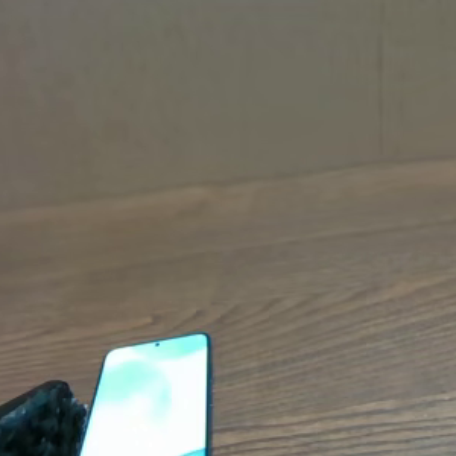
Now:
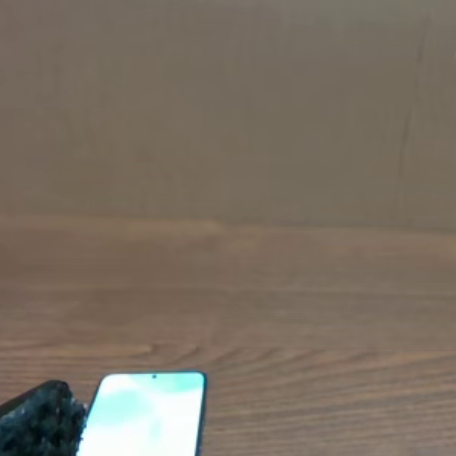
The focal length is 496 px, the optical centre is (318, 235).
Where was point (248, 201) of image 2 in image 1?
[231, 160]
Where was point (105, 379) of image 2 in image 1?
[109, 355]
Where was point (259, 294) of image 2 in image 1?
[254, 249]
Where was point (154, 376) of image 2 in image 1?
[157, 344]
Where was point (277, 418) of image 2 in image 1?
[285, 365]
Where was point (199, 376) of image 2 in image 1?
[203, 338]
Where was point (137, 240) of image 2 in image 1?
[126, 218]
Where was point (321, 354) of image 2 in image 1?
[323, 298]
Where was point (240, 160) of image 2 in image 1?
[215, 119]
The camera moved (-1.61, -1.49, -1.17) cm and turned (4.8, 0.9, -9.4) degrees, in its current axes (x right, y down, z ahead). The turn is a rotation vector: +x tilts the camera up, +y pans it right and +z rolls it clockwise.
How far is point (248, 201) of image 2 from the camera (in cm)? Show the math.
Same point in image 1: (231, 160)
Lens distortion: small
With the camera's turn undone = (231, 160) rotated by (-4.8, -0.9, 9.4) degrees = (234, 188)
Disparity in x = 234 - 248 = -14 px
Pixels from centre = 234 - 318 = -84 px
Depth = (focal length * move right - pixels from centre * move ahead) / disparity = (496 * (-1.61) - (-84) * (-1.17)) / (-14) = (-798.56 - 98.28) / (-14) = -896.84 / (-14) = 64.1 cm
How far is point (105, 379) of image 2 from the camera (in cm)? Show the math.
Same point in image 1: (109, 355)
Lens distortion: small
With the camera's turn undone = (109, 355) rotated by (-4.8, -0.9, 9.4) degrees = (74, 363)
Disparity in x = 74 - 105 = -31 px
Pixels from centre = 74 - 318 = -244 px
Depth = (focal length * move right - pixels from centre * move ahead) / disparity = (496 * (-1.61) - (-244) * (-1.17)) / (-31) = (-798.56 - 285.48) / (-31) = -1084.04 / (-31) = 35.0 cm
